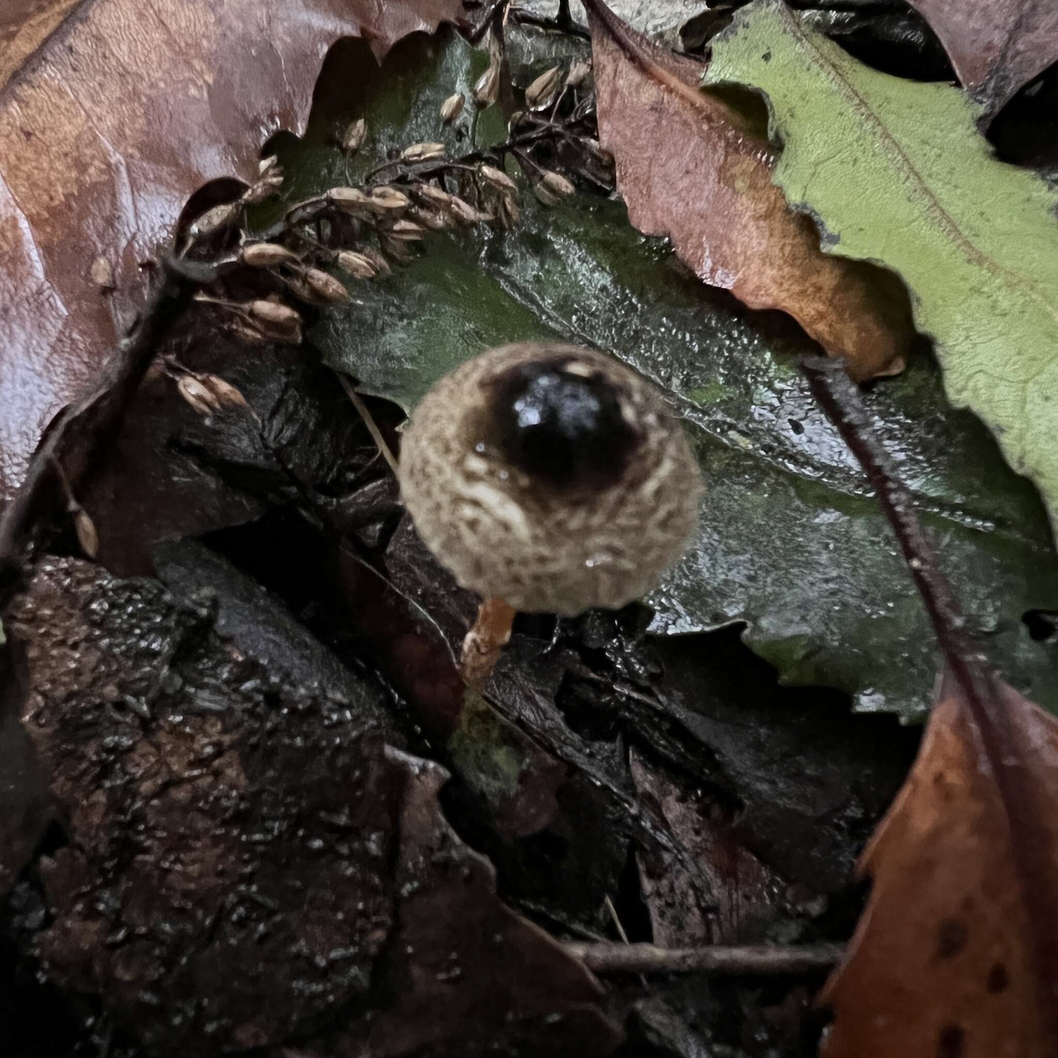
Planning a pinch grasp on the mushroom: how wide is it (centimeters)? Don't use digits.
two centimetres
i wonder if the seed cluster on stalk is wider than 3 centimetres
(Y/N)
N
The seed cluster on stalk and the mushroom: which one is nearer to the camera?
the mushroom
